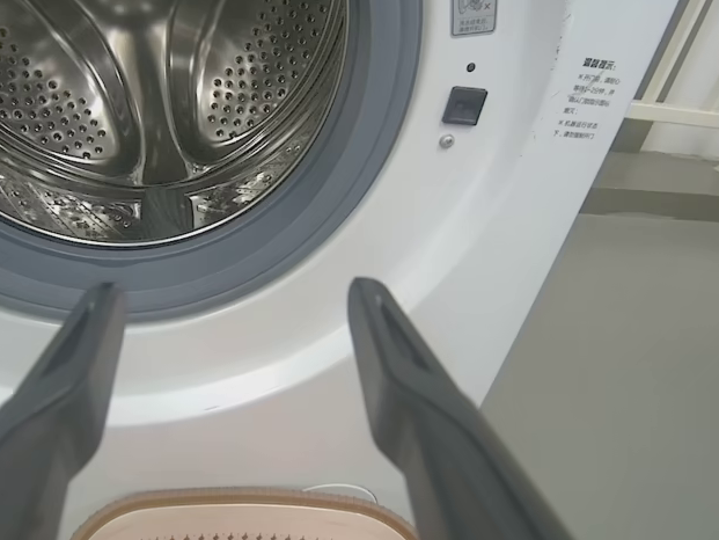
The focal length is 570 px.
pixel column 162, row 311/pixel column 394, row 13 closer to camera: Pixel column 394, row 13
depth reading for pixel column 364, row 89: 13 in
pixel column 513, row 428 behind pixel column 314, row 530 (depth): 14 in
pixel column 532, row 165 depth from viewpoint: 15 in
